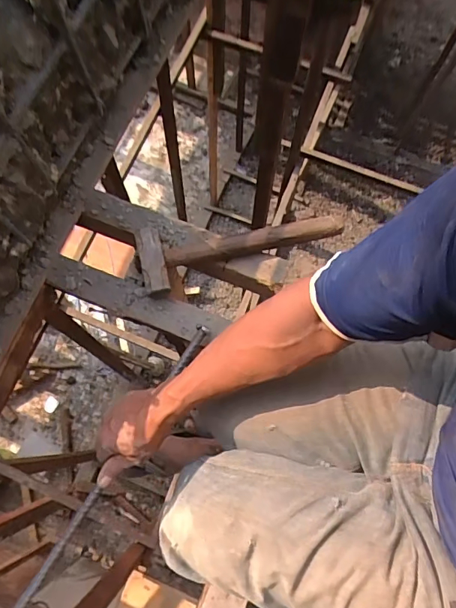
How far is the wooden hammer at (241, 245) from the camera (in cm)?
66.7
